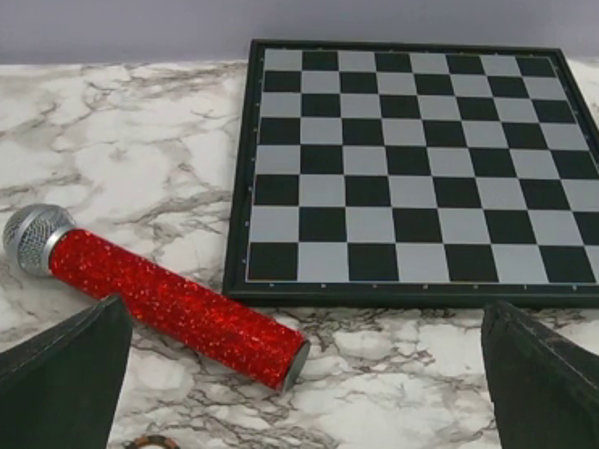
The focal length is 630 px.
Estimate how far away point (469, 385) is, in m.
0.416
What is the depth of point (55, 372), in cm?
11.0
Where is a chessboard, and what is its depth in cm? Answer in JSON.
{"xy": [414, 175], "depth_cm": 51.3}
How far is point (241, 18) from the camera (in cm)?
62.0
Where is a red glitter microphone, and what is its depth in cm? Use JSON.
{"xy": [44, 243], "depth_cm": 42.6}
